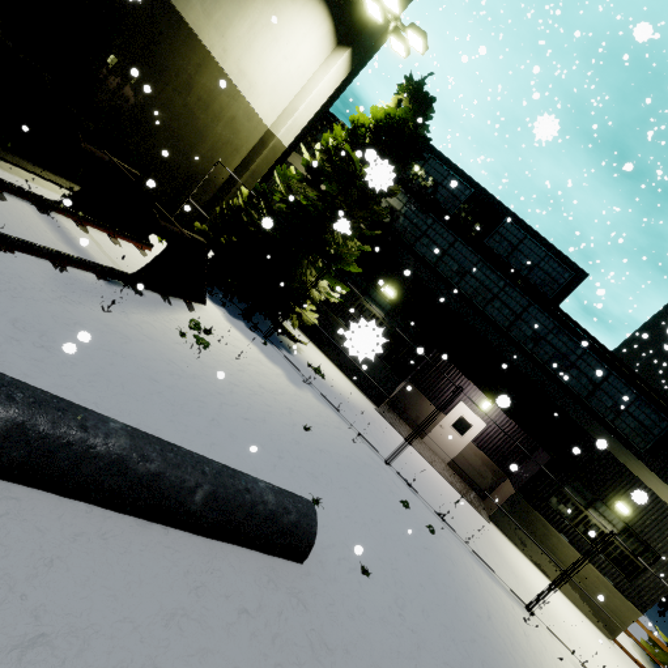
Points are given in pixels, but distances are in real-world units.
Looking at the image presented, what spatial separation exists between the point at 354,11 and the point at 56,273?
13265 millimetres

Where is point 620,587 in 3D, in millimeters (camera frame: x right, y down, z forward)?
(10489, 9309, 14252)

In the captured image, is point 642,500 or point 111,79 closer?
point 642,500

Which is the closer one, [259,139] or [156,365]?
[156,365]

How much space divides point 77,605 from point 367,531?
5453mm

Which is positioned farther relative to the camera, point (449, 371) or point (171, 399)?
point (449, 371)

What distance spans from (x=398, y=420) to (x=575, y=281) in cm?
1006

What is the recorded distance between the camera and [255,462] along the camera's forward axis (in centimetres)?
696

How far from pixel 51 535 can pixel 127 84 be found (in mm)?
11021

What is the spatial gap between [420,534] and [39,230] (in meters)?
9.94

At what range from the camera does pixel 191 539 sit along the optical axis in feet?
15.3

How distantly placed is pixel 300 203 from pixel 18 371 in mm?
10263

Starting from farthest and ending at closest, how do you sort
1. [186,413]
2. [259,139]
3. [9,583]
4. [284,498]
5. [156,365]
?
[259,139] > [156,365] > [186,413] > [284,498] > [9,583]

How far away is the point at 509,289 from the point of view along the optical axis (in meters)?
16.2

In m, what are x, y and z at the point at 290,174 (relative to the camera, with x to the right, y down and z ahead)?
(-1.34, -5.06, 13.79)

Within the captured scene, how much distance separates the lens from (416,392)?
1872 cm

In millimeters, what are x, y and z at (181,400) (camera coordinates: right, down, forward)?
(-2447, 1099, 6874)

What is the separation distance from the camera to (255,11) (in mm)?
11967

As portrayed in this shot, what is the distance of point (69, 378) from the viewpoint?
17.9ft

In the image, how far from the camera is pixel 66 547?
12.0ft

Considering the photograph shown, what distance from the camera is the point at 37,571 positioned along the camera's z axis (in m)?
3.33

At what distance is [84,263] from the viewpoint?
7.81m

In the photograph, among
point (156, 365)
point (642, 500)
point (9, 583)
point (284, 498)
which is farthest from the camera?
point (156, 365)
